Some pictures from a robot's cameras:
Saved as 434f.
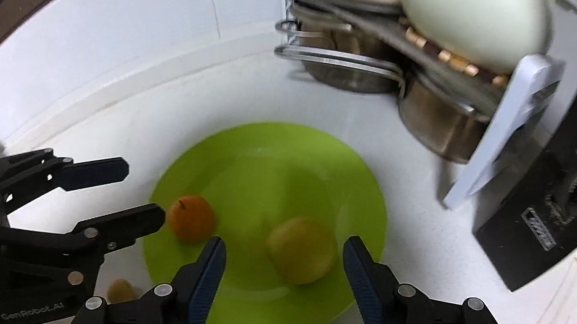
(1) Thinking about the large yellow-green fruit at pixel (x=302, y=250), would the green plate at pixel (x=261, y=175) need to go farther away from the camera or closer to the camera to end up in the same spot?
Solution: closer
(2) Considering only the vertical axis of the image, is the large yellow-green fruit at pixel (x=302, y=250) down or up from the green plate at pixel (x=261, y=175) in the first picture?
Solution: down
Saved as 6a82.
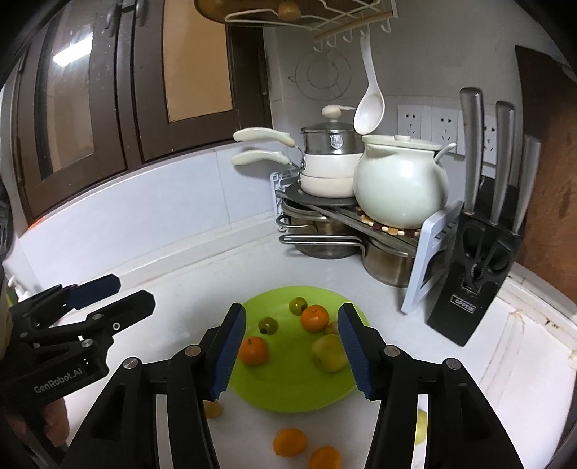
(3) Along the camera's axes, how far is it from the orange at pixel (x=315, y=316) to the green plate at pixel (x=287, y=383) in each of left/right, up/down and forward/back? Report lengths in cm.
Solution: left: 3.9 centimetres; down: 7.6 centimetres; back: 5.8 centimetres
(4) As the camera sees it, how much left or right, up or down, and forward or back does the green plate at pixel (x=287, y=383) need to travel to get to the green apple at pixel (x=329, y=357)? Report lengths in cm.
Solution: right: 5.0 centimetres; up: 4.4 centimetres; back: 0.9 centimetres
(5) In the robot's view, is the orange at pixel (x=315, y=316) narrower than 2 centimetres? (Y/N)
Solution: N
